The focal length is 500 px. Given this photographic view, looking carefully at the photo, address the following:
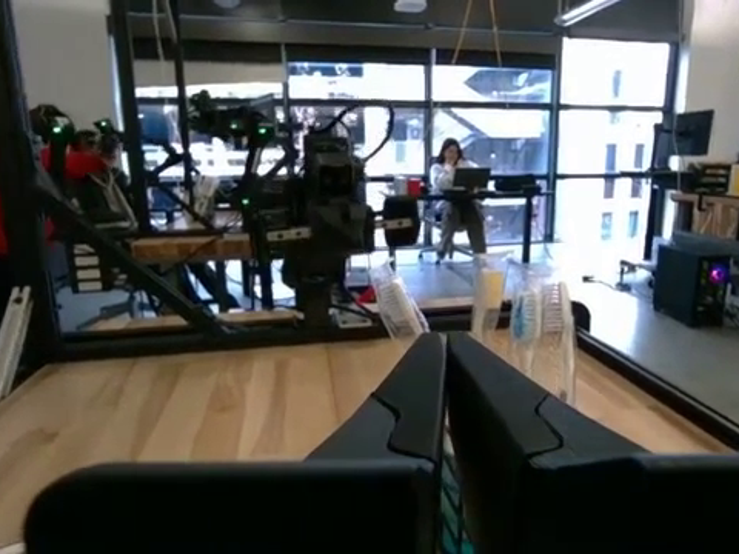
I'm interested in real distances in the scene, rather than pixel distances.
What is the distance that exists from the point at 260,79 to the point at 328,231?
3933mm

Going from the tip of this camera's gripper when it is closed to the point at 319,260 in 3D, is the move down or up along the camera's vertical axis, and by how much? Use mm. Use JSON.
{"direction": "up", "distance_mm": 37}

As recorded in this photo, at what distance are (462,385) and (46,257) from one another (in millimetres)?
727

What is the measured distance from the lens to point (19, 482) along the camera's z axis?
441 millimetres

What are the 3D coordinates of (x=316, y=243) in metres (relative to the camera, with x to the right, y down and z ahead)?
(-0.061, -0.039, 0.591)

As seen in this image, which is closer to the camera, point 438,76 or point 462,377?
point 462,377

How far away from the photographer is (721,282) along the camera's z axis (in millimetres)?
2909

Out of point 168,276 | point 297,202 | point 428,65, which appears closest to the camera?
point 297,202

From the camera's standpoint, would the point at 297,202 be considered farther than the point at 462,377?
Yes

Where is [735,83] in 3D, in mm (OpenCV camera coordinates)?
(3547, -1876, 4540)

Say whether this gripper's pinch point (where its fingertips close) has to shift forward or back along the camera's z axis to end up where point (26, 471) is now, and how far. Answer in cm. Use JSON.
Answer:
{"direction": "forward", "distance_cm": 34.7}

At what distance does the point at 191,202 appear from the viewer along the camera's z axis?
2.072 meters

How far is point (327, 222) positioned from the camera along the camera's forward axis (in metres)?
0.575

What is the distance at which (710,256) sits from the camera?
9.439 ft

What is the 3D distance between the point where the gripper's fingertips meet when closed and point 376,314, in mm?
666

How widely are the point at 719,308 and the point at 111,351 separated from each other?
11.074 ft

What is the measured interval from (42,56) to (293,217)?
3433mm

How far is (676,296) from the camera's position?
306.7cm

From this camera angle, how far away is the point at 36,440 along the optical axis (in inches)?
19.81

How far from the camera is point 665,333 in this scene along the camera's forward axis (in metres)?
2.869

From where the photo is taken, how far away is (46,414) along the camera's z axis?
1.818 ft

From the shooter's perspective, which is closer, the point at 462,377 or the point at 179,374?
the point at 462,377

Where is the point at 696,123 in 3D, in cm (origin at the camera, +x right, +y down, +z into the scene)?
(242.2, -113.5, 349.6)

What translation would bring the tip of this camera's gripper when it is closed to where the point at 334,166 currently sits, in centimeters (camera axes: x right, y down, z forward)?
(-5.7, -14.2, 46.3)

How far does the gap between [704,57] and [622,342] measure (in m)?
3.498

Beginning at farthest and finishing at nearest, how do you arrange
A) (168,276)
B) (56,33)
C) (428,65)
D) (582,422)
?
(428,65) → (56,33) → (168,276) → (582,422)

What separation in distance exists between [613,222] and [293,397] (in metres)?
5.054
